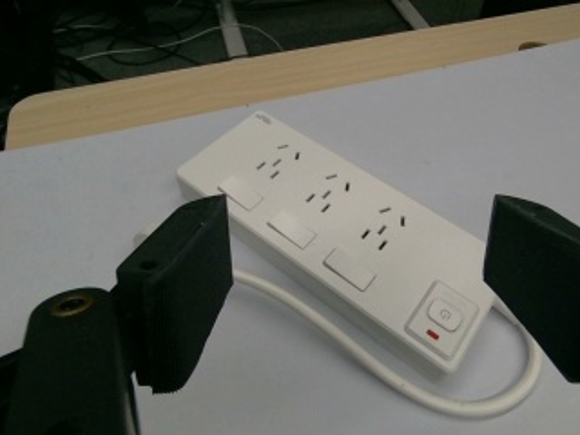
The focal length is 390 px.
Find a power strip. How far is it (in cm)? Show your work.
Pixel: (388, 260)
Edges: (210, 145), (478, 324)
Size in pixels = √((478 − 210)² + (324 − 145)²) = 322 px
Physical size ≈ 21.1 cm
Distance from the camera = focal length × physical size ÷ size in pixels = 390 × 21.1 ÷ 322 = 25.6 cm
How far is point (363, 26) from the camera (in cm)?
156.1
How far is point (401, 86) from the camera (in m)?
0.369
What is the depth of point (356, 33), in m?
1.531
